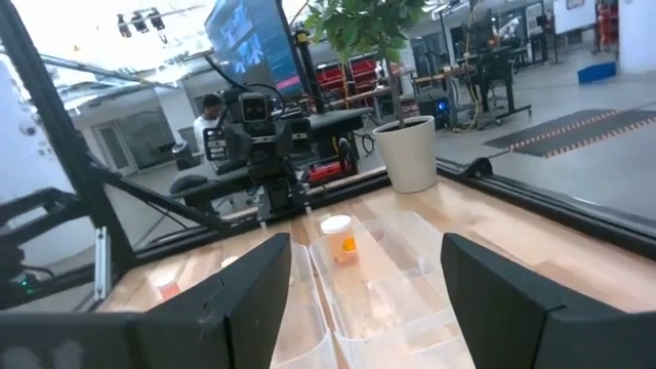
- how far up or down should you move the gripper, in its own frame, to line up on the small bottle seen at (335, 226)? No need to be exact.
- Down 18 cm.
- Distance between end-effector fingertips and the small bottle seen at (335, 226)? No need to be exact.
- 41 cm.
